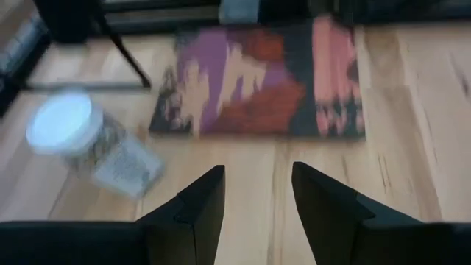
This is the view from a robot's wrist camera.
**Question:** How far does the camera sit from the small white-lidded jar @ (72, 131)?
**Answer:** 14 cm.

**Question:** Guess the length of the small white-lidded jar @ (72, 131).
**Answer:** 11 cm.

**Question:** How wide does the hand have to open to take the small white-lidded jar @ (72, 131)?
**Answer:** 4 cm.

